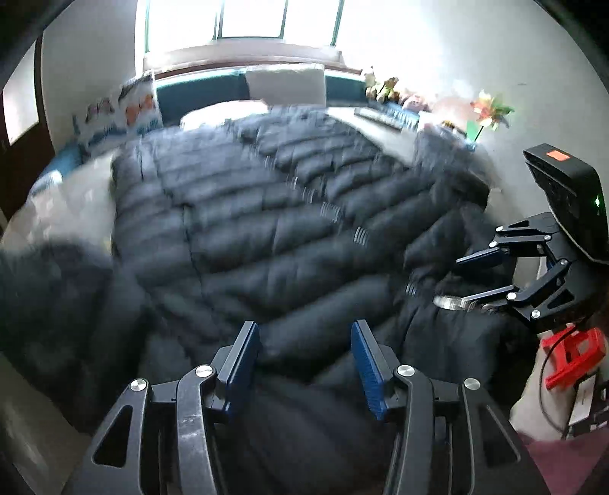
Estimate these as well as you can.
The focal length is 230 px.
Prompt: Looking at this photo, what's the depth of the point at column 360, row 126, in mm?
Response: 513

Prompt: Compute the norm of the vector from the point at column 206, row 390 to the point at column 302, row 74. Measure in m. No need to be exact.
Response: 1.85

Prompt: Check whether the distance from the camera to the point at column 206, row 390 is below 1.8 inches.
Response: No

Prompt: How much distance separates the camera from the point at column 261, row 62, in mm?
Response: 1377

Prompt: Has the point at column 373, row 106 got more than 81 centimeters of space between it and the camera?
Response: Yes

